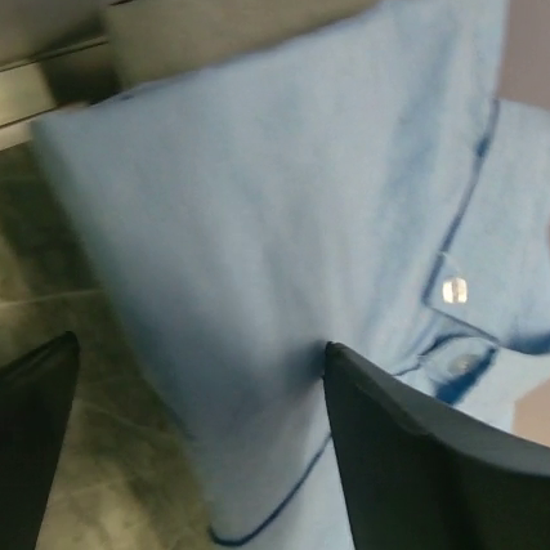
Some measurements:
Taken left-right from the claw, the blue cloth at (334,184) is located 40mm right.
Counting only the direction the gripper points, the blue cloth is ahead of the jaw tips by 43mm.
